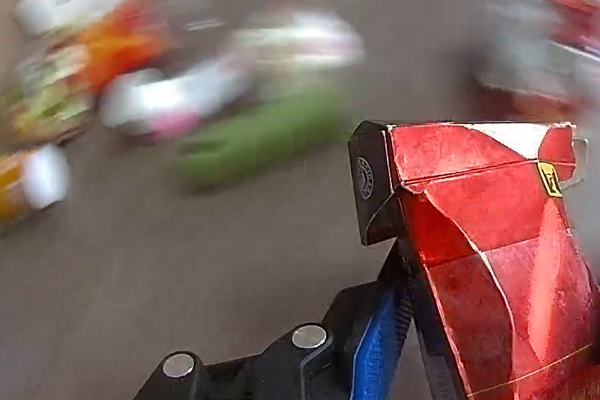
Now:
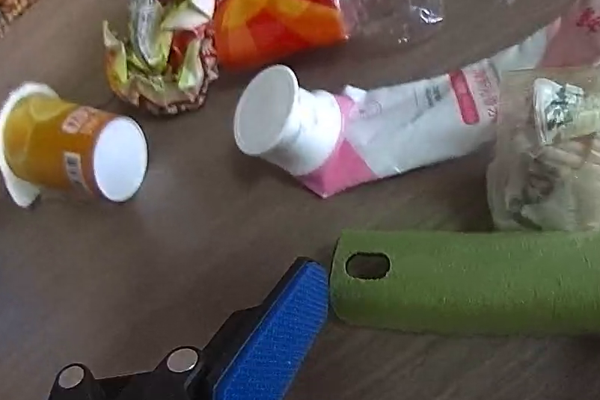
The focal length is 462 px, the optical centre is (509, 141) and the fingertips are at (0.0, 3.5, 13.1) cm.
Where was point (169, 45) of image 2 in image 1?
[59, 91]
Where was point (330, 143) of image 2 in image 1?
[173, 109]
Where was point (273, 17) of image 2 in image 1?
[122, 51]
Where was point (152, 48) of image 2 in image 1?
[48, 98]
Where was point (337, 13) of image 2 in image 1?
[160, 37]
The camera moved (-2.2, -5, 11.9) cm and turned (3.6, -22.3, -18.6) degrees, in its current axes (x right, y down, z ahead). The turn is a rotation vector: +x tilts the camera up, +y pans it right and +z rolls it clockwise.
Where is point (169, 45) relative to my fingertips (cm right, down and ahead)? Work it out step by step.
In image 1: (59, 91)
Lens distortion: too large to triangulate
Estimated depth ≈ 16.1 cm
Right of the camera ≈ -15.1 cm
Down from the camera ≈ -4.3 cm
From the fingertips = (right, down, depth) − fingertips = (-15.1, -4.3, 16.1) − (0.0, 3.5, 13.1) = (-15.1, -7.8, 3.0) cm
Would the fingertips close on that exact spot? no
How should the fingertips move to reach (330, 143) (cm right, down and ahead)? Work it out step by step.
In image 1: (173, 109)
Lens distortion: too large to triangulate
Estimated depth ≈ 14.4 cm
Right of the camera ≈ -5.9 cm
Down from the camera ≈ 0.1 cm
From the fingertips = (right, down, depth) − fingertips = (-5.9, 0.1, 14.4) − (0.0, 3.5, 13.1) = (-5.9, -3.4, 1.3) cm
Would the fingertips close on that exact spot? no
